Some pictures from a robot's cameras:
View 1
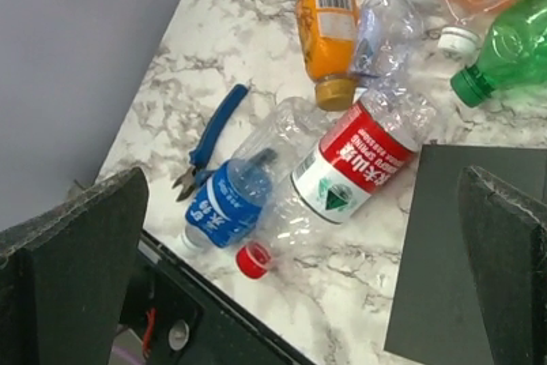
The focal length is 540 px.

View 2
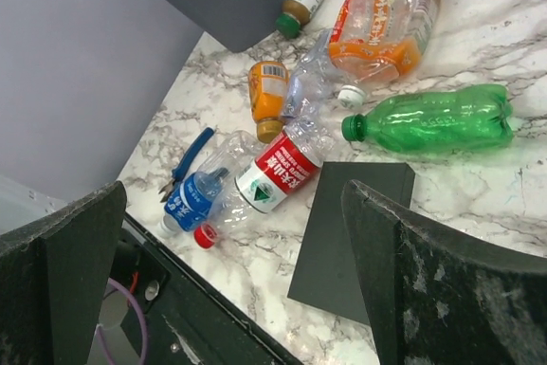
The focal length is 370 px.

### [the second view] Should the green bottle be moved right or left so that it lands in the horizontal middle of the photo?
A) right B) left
B)

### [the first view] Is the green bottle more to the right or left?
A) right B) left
A)

